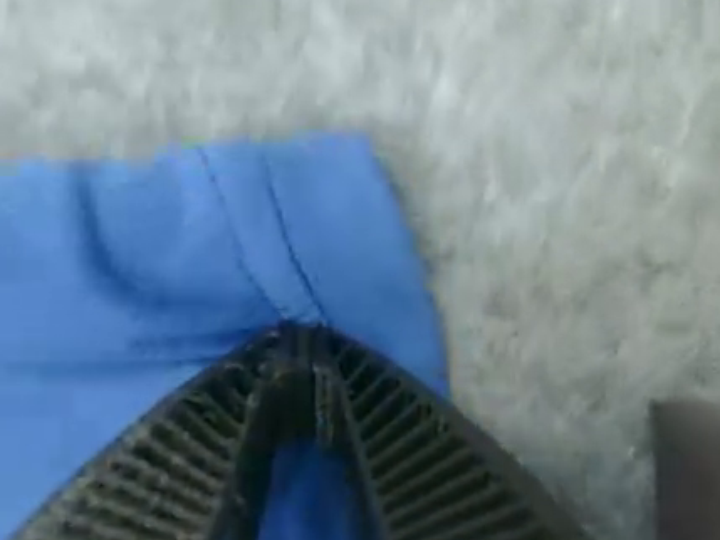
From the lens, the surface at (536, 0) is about 11.7 centimetres away.
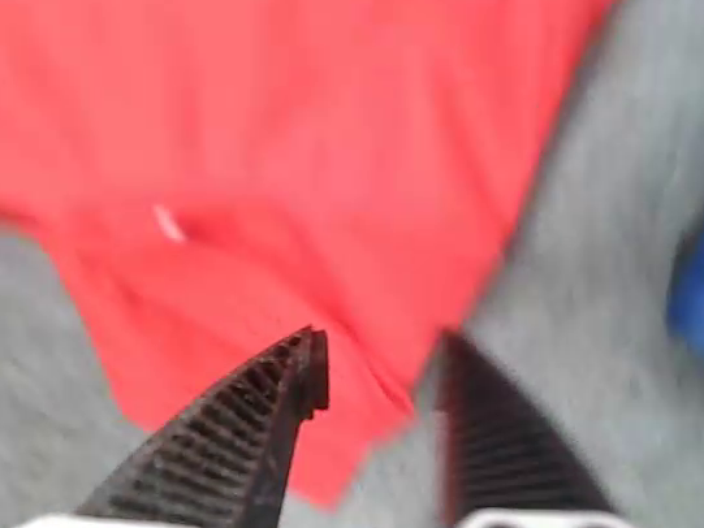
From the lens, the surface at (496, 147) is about 18.6 centimetres away.
